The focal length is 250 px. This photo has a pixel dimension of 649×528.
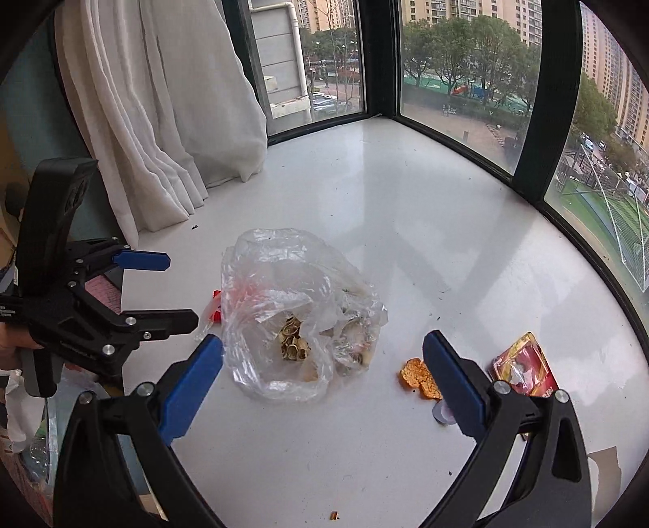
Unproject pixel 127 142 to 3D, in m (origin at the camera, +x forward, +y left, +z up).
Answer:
(0.256, 0.301, 0.198)

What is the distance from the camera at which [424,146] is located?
0.512m

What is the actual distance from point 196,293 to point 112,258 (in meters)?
0.170

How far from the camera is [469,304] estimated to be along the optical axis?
0.268 meters

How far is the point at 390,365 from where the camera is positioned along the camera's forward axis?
24.1 cm

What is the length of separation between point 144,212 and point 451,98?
28.47 inches

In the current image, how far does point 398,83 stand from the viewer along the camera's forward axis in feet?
1.737

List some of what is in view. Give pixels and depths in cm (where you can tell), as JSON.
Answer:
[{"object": "dark red foil wrapper", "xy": [523, 368], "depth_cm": 20.3}, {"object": "crumpled clear plastic bag", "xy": [296, 313]}, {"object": "white bench", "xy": [406, 211], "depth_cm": 37.6}]

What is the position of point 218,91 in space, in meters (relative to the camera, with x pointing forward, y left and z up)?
(0.316, 0.177, 0.305)

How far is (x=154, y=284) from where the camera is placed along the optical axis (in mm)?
346

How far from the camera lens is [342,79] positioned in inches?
21.35

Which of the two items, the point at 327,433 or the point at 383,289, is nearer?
the point at 327,433

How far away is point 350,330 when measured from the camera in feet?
0.719

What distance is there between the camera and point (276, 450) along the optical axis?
0.197 meters

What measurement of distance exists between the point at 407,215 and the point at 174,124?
0.437 metres

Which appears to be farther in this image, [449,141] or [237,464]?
[449,141]

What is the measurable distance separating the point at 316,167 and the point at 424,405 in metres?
0.460

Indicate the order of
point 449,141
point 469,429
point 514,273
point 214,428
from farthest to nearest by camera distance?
point 449,141 > point 514,273 > point 214,428 > point 469,429
